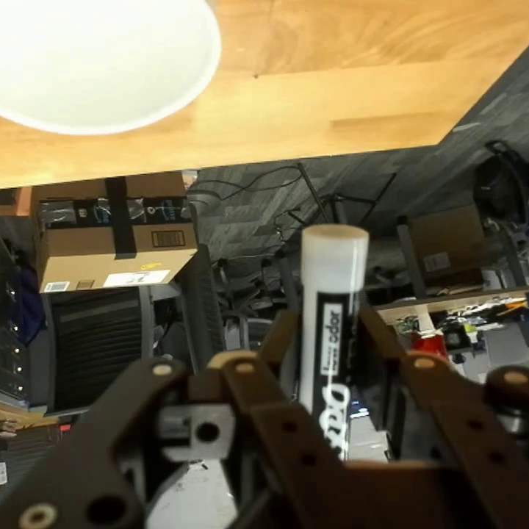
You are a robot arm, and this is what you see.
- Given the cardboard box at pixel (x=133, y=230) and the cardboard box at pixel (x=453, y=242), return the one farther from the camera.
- The cardboard box at pixel (x=453, y=242)
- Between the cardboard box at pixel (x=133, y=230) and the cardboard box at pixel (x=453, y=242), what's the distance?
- About 3.117m
